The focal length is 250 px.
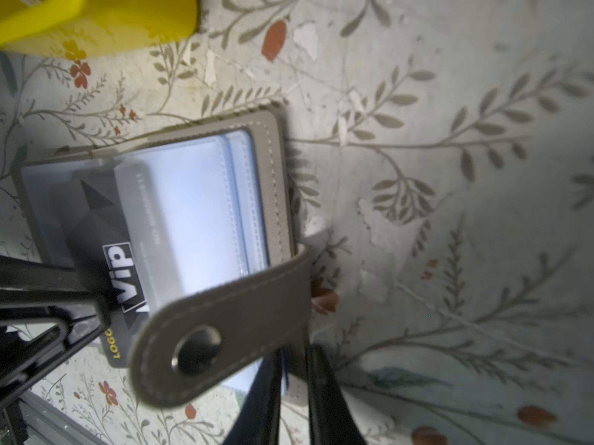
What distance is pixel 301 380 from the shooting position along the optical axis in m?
0.100

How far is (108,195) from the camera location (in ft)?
0.341

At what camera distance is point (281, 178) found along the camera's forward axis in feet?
0.267

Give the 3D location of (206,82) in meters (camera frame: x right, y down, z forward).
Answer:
(-0.033, -0.047, 0.089)

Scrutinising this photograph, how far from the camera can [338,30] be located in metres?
0.069

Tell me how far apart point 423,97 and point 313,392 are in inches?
3.26

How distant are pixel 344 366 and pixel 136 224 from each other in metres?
0.096

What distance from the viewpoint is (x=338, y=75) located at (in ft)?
0.234

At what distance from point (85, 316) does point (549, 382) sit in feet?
0.509

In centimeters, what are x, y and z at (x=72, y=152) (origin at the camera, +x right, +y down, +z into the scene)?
(-11.8, -3.4, 13.0)

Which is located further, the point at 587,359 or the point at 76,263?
the point at 76,263

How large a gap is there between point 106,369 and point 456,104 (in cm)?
22.9

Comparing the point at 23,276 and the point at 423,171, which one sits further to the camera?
the point at 23,276

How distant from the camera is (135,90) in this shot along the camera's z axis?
10.3 cm

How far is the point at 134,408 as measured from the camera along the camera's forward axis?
0.162 m

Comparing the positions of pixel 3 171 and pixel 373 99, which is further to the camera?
pixel 3 171

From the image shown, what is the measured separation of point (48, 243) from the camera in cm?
12.8

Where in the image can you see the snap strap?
(223, 327)
